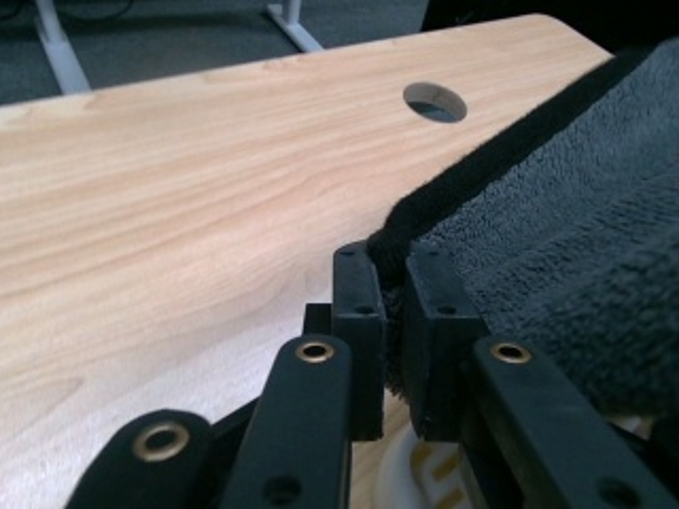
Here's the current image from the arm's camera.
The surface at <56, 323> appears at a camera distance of 187 mm.
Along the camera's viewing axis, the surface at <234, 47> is 1491 mm out.
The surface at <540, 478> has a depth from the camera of 50 mm.
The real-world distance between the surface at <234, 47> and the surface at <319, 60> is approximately 1299 mm.
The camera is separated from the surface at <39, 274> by 199 mm.
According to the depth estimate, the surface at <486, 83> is 376 mm from the camera.
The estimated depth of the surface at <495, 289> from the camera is 115 mm.
